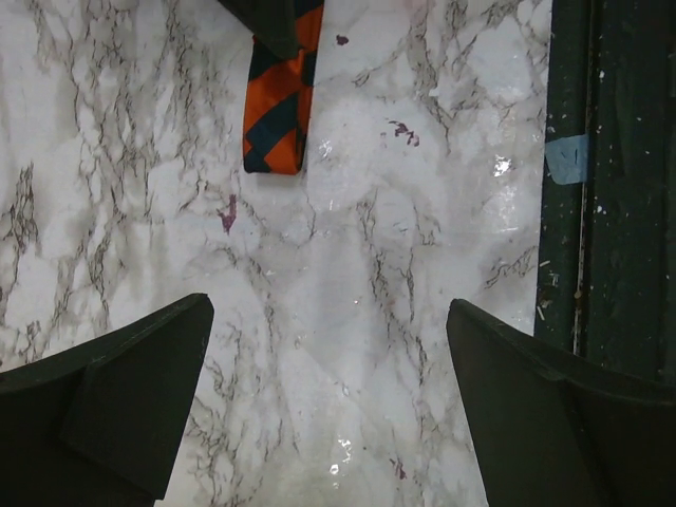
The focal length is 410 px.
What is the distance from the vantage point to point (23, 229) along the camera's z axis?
315 mm

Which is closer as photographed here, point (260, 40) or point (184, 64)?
point (260, 40)

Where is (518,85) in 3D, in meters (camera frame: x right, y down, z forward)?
(0.117, -0.115, 0.271)

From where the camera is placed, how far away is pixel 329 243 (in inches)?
11.03

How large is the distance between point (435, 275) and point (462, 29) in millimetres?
169

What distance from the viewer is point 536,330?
0.868 feet

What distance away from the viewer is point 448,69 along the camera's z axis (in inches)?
10.98

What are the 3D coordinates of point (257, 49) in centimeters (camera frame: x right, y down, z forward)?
(-5.6, -14.0, 27.4)

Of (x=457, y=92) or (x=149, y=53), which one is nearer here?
(x=457, y=92)

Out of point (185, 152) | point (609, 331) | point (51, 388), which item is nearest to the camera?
point (51, 388)

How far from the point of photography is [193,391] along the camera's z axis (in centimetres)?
13.6

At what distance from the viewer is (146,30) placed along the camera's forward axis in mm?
315

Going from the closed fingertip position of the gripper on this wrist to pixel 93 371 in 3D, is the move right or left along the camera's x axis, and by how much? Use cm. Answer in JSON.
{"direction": "left", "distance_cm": 4.3}

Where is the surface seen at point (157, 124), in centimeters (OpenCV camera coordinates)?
(-13.6, -10.0, 30.6)

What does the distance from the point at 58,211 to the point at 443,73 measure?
300 millimetres

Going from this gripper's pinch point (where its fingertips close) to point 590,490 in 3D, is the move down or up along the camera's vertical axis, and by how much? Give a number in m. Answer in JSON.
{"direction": "down", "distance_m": 0.019}

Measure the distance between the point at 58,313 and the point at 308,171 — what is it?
0.214m

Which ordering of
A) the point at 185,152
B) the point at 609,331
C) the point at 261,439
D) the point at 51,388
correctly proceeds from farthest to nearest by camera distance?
the point at 185,152 > the point at 261,439 > the point at 609,331 > the point at 51,388

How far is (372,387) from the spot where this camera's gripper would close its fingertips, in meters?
0.138

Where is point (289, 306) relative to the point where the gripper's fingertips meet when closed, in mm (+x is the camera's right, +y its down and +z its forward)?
(-28, 14, 131)

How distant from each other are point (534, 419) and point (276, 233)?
0.227 meters

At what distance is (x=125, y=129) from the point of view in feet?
1.017

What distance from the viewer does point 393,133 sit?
28.0cm

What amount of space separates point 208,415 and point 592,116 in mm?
323

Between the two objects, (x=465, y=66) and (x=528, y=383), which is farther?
(x=465, y=66)

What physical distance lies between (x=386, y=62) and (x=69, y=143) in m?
0.247

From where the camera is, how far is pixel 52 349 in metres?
0.302
